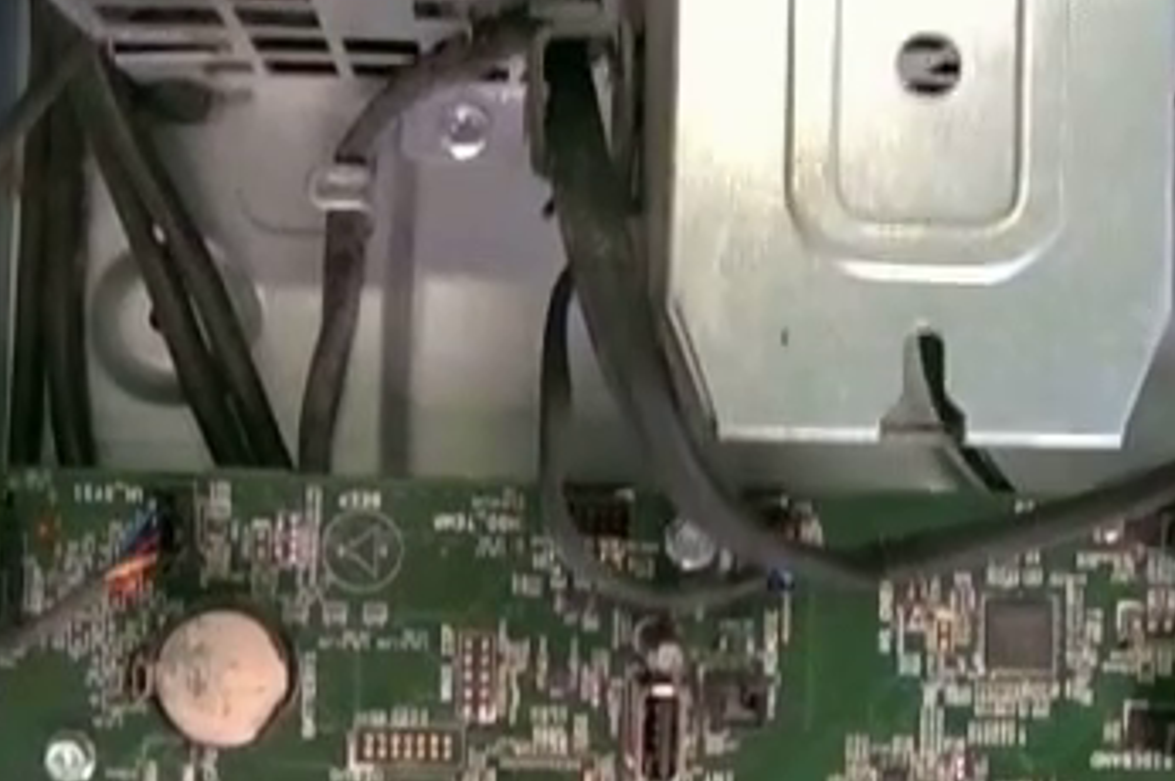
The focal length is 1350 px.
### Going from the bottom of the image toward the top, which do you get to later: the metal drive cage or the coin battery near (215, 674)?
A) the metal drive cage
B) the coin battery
A)

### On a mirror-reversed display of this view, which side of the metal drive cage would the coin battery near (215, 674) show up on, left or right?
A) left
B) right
B)

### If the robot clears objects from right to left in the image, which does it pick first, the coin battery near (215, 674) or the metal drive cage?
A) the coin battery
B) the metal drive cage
B)

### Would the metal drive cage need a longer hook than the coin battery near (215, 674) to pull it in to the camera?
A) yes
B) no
B)

